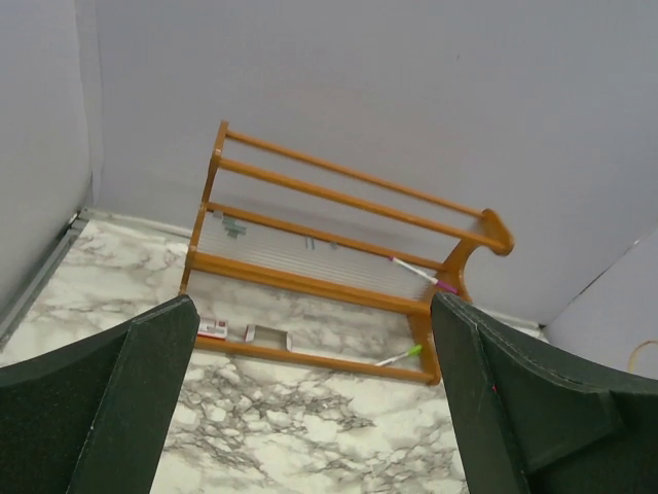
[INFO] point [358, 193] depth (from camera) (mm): 708
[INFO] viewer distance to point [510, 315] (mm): 1077
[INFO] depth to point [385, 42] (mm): 624
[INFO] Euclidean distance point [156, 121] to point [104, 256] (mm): 251
